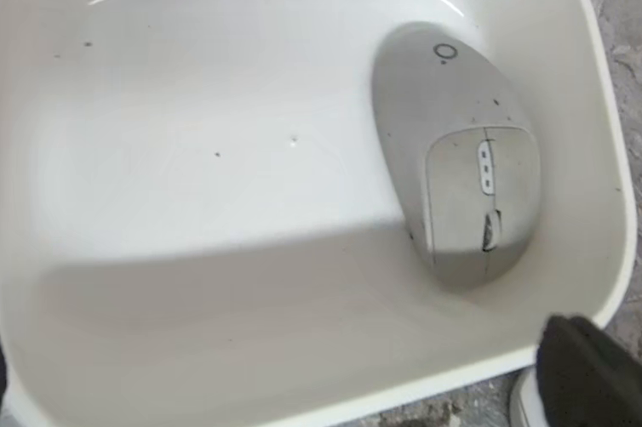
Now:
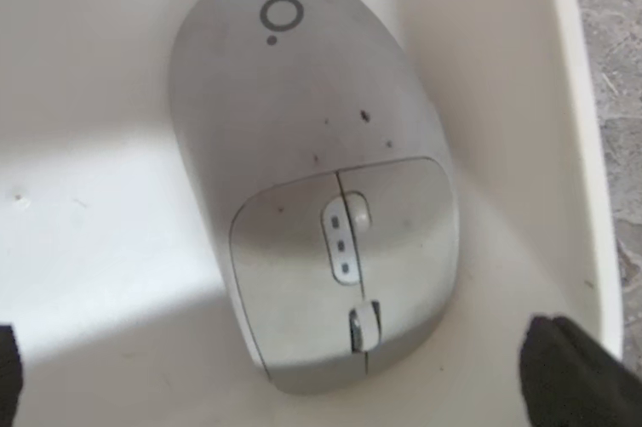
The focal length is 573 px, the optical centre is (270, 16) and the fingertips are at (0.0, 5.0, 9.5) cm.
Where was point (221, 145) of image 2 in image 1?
[420, 110]
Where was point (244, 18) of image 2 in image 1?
[425, 51]
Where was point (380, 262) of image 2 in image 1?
[505, 183]
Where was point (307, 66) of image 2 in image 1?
[464, 75]
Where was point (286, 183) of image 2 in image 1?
[458, 131]
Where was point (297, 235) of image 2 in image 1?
[463, 159]
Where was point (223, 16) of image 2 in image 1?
[412, 49]
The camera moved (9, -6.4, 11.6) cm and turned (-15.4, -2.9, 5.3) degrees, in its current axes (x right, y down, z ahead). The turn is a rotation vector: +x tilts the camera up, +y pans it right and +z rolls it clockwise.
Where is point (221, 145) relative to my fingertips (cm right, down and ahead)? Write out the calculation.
In image 1: (420, 110)
Lens distortion: small
Corrected for the turn = (420, 110) rotated by (15.4, 2.9, -5.3) degrees = (452, -60)
Shift in x = 452 − 221 = 231 px
Pixels from centre = 452 − 270 = 182 px
Depth = (focal length × move right − pixels from centre × move ahead) / shift = (573 × 9 − 182 × 11.6) / 231 = (5157 − 2111.2) / 231 = 3045.8 / 231 = 13.2 cm
Right of the camera ≈ -1.1 cm
Down from the camera ≈ 2.8 cm
Offset = (right, down, depth) − fingertips = (-1.1, 2.8, 13.2) − (0.0, 5.0, 9.5) = (-1.1, -2.2, 3.7) cm
Between the fingers? no
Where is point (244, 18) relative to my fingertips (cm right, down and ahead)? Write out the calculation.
In image 1: (425, 51)
Lens distortion: small
Corrected for the turn = (425, 51) rotated by (15.4, 2.9, -5.3) degrees = (456, -122)
Shift in x = 456 − 244 = 212 px
Pixels from centre = 456 − 270 = 186 px
Depth = (focal length × move right − pixels from centre × move ahead) / shift = (573 × 9 − 186 × 11.6) / 212 = (5157 − 2157.6) / 212 = 2999.4 / 212 = 14.1 cm
Right of the camera = (x − centre x) × depth / focal length = (244 − 270) × 14.1 / 573 = -0.6 cm
Down from the camera = (y − centre y) × depth / focal length = (18 − 16) × 14.1 / 573 = 0.0 cm
Offset = (right, down, depth) − fingertips = (-0.6, 0.0, 14.1) − (0.0, 5.0, 9.5) = (-0.6, -5.0, 4.6) cm
Between the fingers? no
